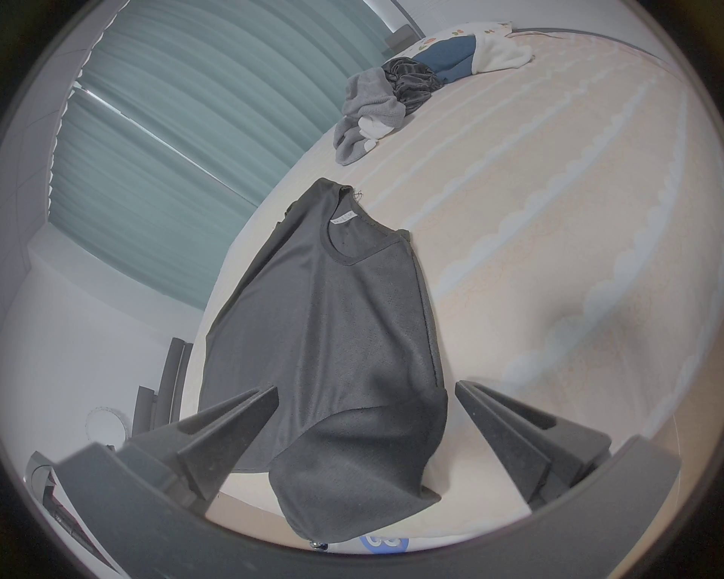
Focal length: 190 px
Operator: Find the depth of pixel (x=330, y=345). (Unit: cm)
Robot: Around 17.5 cm.
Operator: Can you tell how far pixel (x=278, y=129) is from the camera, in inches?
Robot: Close to 43.4 in.
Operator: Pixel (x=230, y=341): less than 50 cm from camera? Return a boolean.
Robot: true
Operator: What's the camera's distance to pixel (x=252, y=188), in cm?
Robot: Somewhere near 136.2 cm.
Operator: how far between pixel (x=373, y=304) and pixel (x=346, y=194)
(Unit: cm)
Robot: It comes to 20.3 cm.
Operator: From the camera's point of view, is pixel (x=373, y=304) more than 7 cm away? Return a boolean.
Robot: true
